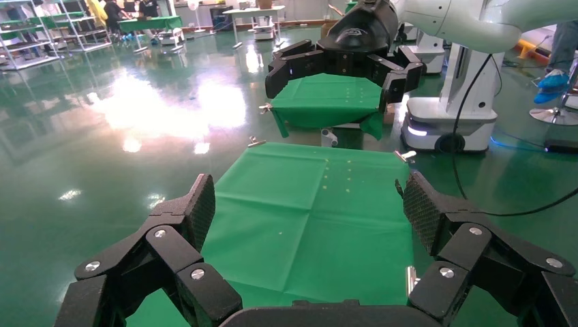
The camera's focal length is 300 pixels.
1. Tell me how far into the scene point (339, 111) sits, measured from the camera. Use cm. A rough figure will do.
156 cm
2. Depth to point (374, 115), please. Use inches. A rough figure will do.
61 in
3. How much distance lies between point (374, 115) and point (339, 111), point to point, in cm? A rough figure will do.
18 cm
